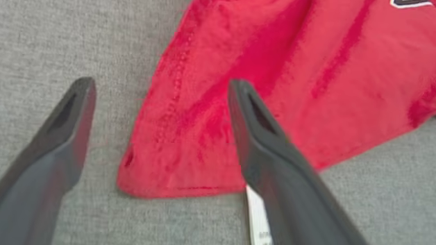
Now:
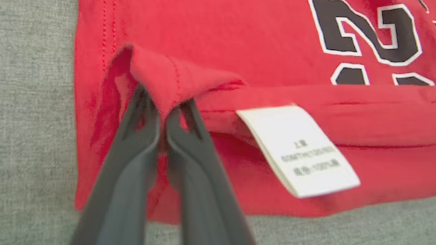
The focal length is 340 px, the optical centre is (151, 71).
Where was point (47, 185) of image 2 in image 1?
[153, 32]
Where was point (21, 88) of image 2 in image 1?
out of view
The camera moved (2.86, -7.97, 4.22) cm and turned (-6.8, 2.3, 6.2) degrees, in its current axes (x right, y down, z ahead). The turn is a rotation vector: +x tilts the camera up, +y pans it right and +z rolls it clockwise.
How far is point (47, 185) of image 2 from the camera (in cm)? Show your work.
Match in image 1: (153, 32)
Lens distortion: small
Corrected for the turn = (153, 32) rotated by (6.8, -2.3, -6.2) degrees = (133, -9)
Disparity in y = -9 - 185 = -194 px
Pixels from centre = -9 - 71 = -80 px
Depth = (focal length * move down - pixels from centre * move ahead) / disparity = (340 * (-7.97) - (-80) * 4.22) / (-194) = (-2709.8 - (-337.6)) / (-194) = -2372.2 / (-194) = 12.2 cm
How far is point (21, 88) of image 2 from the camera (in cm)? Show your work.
Match in image 1: out of view, so can't triangulate
Depth ~ 13.2 cm
